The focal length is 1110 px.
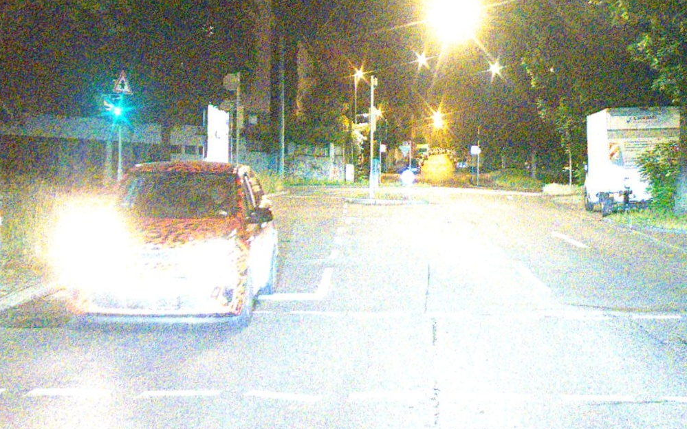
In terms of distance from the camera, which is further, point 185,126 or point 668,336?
point 185,126

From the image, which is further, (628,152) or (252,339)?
(628,152)

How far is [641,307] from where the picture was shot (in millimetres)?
11886

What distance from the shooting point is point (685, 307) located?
11.9 m

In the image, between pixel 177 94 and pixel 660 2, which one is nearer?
pixel 660 2

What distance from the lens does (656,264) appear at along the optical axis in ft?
56.4

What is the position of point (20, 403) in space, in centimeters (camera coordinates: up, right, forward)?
(-113, -203, 738)

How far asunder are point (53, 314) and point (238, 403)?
16.6 feet

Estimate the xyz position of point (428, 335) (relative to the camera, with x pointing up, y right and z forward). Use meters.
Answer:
(-1.03, 0.76, 10.00)

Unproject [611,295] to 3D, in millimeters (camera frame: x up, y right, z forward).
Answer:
(-930, 3197, 13093)

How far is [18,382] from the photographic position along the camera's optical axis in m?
8.07

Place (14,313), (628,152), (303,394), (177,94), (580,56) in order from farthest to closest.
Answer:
(177,94) → (580,56) → (628,152) → (14,313) → (303,394)

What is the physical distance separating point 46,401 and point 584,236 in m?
18.2

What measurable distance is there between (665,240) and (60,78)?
28.6 m

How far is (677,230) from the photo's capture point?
24541 mm

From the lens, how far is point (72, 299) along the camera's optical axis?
1266 cm

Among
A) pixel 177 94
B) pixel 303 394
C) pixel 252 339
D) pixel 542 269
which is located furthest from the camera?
pixel 177 94

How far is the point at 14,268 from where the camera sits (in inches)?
578

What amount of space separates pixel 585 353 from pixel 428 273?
6565 millimetres

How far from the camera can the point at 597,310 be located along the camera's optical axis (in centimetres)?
1160

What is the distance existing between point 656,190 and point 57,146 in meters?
41.8

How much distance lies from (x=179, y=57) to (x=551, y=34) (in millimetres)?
16275

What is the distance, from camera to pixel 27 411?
23.3 feet
